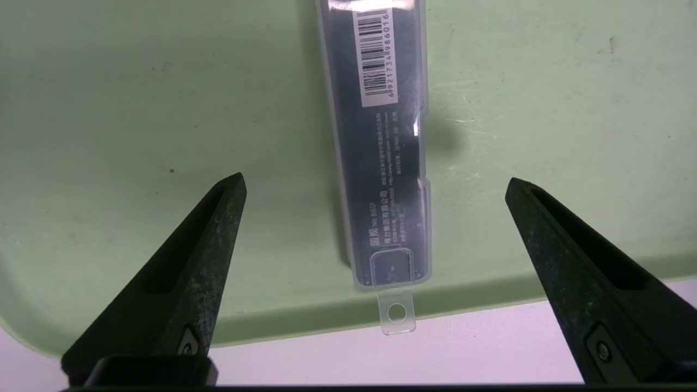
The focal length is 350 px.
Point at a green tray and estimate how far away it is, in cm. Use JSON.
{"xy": [163, 97], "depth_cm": 13.1}
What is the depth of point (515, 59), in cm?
13.6
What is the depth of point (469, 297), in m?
0.178
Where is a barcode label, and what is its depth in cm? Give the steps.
Location: (373, 26)
Opposite edges: (357, 59), (394, 55)
Apparent size = sqrt((394 - 357)**2 + (59 - 55)**2) = 37 px
Actual size ~ 1.3 cm
Depth = focal length * actual size / apparent size = 350 * 1.3 / 37 = 12.3 cm
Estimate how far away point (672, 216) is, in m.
0.171
